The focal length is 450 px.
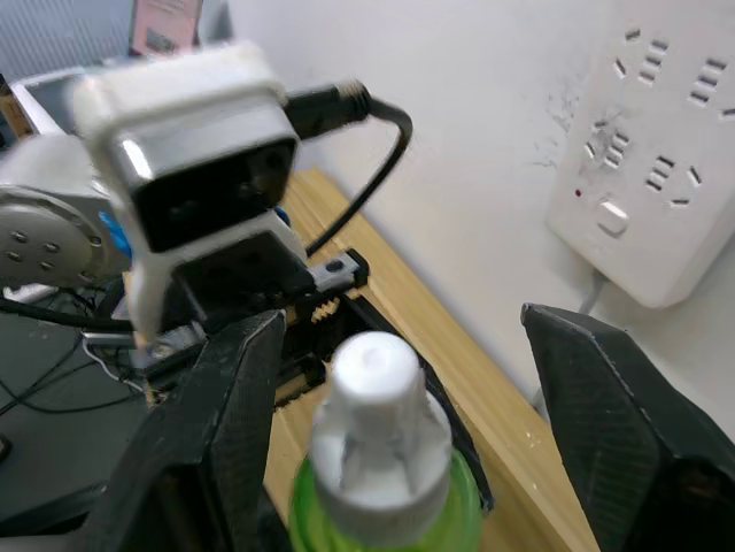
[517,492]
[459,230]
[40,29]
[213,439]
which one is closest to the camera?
[213,439]

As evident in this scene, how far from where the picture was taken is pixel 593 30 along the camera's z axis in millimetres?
237

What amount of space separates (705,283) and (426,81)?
26.7cm

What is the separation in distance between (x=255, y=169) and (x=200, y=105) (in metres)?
0.021

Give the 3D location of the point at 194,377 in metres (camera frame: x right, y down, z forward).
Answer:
(-0.028, 0.016, 0.071)

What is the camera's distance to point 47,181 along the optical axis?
0.193 metres

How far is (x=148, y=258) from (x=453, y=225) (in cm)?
32.9

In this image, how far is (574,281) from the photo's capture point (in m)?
0.304

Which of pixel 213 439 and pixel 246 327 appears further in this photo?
pixel 246 327

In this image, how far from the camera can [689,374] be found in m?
0.249

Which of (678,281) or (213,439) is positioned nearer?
(213,439)

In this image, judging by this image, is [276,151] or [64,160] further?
[64,160]

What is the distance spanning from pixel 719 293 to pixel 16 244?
334 millimetres

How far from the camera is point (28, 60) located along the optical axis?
1.008 m

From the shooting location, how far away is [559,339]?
3.50 inches

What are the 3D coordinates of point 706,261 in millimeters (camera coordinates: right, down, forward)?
(157, -7, 204)

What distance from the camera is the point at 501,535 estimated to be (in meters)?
0.312

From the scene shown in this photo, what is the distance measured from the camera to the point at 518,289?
0.366 meters

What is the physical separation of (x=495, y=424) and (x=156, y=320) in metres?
0.303

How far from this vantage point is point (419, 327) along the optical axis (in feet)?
1.483

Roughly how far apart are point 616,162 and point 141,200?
0.216 meters

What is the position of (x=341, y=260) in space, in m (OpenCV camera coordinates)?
(-0.010, -0.006, 0.166)

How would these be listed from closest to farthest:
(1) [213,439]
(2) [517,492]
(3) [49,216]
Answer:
(1) [213,439], (3) [49,216], (2) [517,492]
